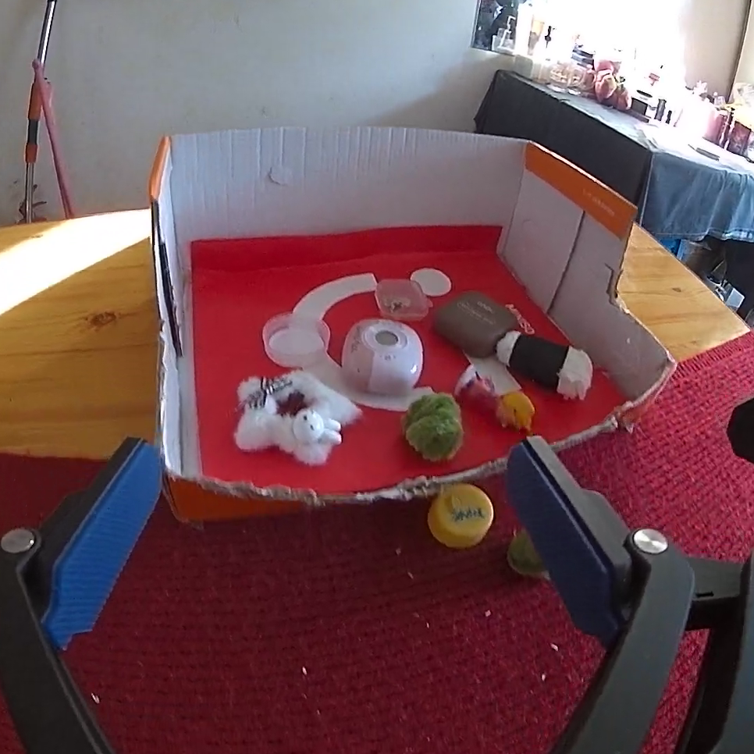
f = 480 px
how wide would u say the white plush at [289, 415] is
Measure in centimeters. 5.7 centimeters.
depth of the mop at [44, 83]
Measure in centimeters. 91.8 centimeters.
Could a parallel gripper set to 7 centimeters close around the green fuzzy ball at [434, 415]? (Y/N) Y.
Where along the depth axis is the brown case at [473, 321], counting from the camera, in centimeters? 30.9 centimeters.
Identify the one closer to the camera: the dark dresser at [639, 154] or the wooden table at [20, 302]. The wooden table.
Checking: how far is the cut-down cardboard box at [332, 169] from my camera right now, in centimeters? 34.1 centimeters.
